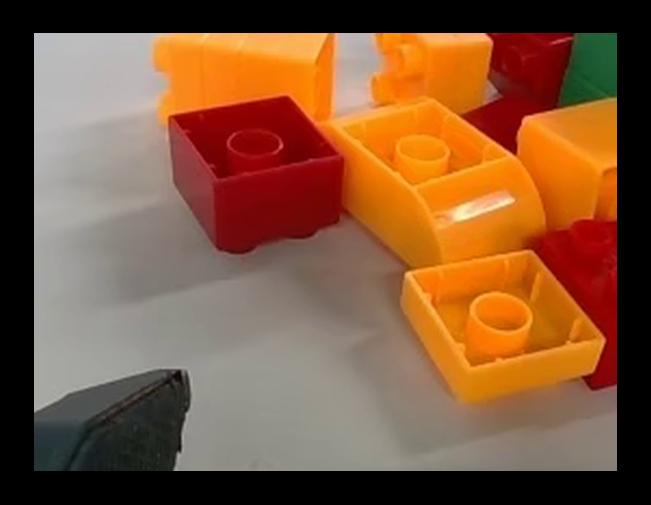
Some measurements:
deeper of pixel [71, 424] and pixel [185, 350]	pixel [185, 350]
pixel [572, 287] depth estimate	0.167 m
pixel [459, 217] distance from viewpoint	0.180 m
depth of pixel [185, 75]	0.223 m
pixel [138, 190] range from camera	0.223 m
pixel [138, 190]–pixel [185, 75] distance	0.031 m
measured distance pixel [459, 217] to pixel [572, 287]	0.028 m
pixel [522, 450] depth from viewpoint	0.159 m
